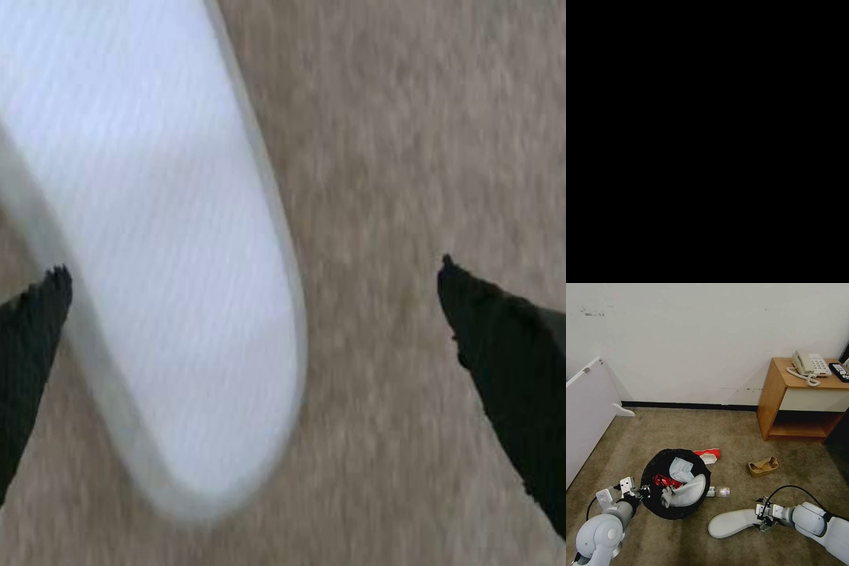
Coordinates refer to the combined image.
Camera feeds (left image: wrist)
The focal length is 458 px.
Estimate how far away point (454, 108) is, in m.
0.21
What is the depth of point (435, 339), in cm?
20.9
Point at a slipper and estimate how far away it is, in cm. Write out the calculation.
Position in the image: (147, 183)
Edge pixels: (23, 236), (251, 107)
Apparent size = √((251 - 23)² + (236 - 107)²) = 262 px
Physical size ≈ 9.1 cm
Depth = focal length · physical size / apparent size = 458 · 9.1 / 262 = 15.9 cm
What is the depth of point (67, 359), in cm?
16.6
